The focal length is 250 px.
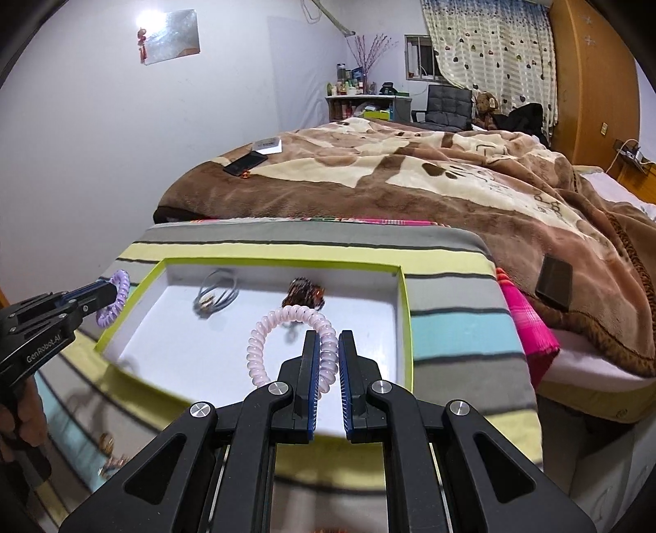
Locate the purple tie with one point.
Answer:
[123, 281]

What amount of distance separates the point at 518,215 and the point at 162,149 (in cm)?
169.0

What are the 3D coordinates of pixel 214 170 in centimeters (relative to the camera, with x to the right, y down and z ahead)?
(-38.1, -35.7, 74.2)

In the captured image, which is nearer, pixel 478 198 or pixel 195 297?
pixel 195 297

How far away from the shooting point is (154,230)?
0.404 meters

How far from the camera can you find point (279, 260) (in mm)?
245

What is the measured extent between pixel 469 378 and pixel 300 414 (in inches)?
6.04

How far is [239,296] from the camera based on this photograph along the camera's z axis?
250 mm

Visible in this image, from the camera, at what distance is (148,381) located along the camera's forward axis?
172 millimetres

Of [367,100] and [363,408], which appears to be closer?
[363,408]

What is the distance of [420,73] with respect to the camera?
1776 millimetres

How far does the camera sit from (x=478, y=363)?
168 millimetres

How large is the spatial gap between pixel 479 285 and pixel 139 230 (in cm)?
163.6

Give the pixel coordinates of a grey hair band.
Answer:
(217, 293)

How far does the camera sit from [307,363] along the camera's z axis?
0.312 ft

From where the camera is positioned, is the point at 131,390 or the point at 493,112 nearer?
the point at 131,390

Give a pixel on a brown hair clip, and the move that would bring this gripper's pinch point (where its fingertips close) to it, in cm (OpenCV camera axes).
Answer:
[303,292], offset (-2.2, -2.2, 9.2)

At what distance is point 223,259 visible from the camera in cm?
25.6

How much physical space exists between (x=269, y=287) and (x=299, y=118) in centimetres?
219.3

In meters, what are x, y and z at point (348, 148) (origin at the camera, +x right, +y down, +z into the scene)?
(0.084, -0.483, 0.873)

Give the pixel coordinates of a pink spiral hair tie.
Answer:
(262,340)
